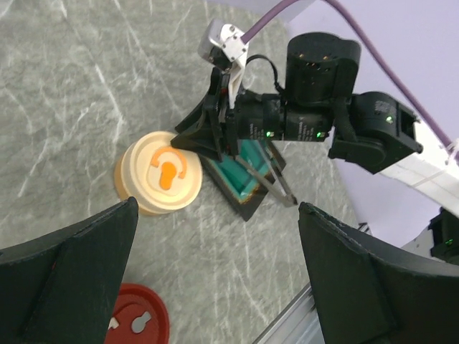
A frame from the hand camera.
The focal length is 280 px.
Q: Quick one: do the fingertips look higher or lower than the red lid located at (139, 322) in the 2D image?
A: higher
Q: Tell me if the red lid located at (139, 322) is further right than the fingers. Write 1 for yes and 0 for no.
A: 0
